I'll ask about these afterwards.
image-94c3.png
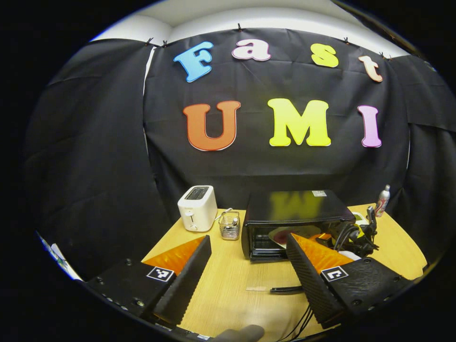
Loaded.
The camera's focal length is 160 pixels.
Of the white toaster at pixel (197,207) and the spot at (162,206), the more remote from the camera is the spot at (162,206).
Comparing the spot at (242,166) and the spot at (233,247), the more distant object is the spot at (242,166).
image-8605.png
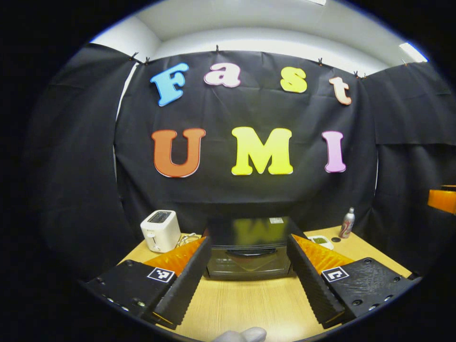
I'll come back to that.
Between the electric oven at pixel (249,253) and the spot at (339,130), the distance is 92.2 centimeters.
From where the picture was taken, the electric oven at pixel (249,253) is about 33.2 centimeters away.
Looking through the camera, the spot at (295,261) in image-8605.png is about 10.2 centimeters away.
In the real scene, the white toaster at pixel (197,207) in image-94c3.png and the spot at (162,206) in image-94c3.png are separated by 44.5 centimeters, point to point.
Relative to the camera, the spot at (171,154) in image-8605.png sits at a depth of 78.1 centimeters.
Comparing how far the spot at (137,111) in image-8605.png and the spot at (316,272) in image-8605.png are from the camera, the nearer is the spot at (316,272) in image-8605.png.
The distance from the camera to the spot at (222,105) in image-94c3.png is 71.8 centimeters.
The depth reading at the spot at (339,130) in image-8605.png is 72.2 centimeters.
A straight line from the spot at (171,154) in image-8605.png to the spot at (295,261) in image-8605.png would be 79.5 centimeters long.
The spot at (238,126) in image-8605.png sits 77.7 centimeters from the camera.
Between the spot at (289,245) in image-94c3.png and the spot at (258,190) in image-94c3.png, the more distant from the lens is the spot at (258,190) in image-94c3.png.
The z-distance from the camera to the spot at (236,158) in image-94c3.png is 76.7 centimeters.
